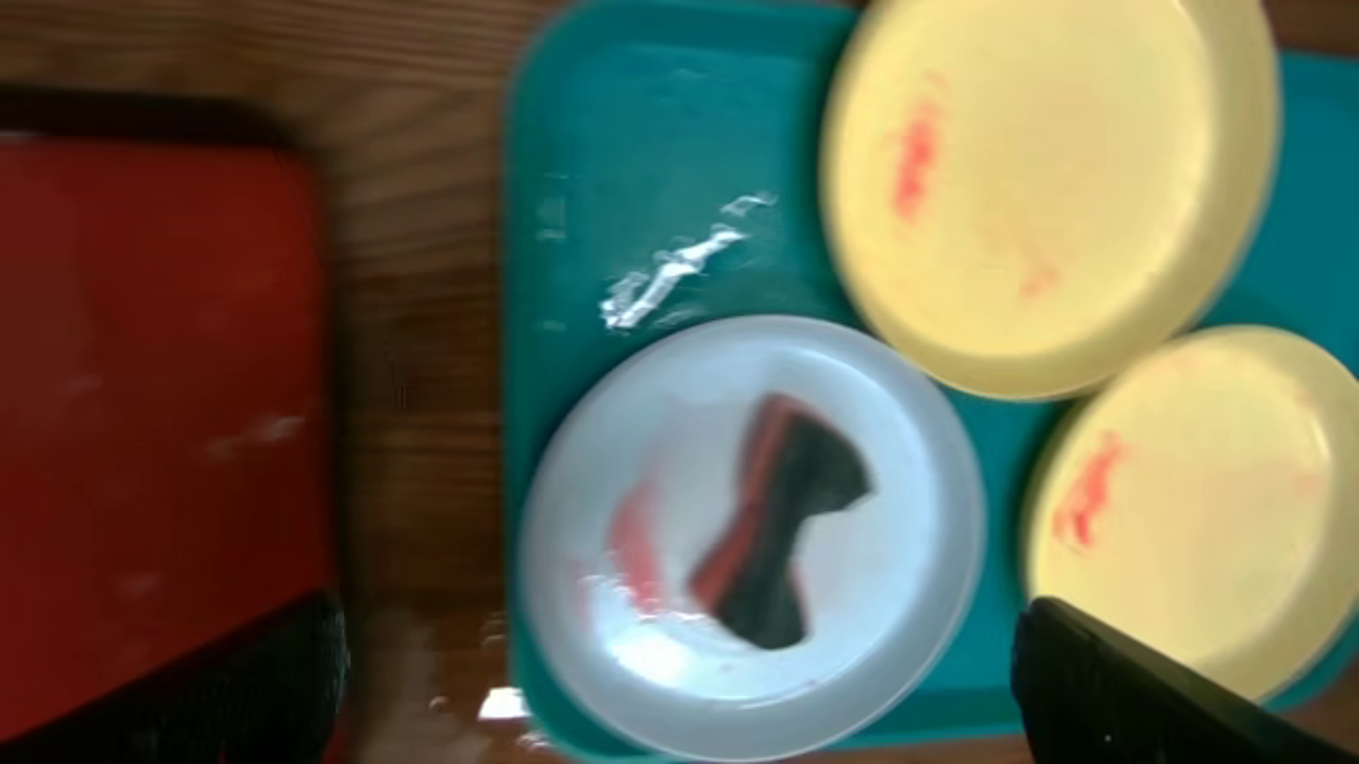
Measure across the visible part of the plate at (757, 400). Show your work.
Physical size ≈ 19.5 cm
Opposite edges: (521, 539), (984, 539)
Apparent size = 984 - 521 = 463 px
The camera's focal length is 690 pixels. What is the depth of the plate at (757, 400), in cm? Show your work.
Distance from the camera = focal length · physical size / apparent size = 690 · 19.5 / 463 = 29.1 cm
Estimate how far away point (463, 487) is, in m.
0.269
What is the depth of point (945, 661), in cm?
31.6
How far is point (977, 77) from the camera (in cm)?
26.3
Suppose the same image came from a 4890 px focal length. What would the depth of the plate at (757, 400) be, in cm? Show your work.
Distance from the camera = focal length · physical size / apparent size = 4890 · 19.5 / 463 = 206.0 cm
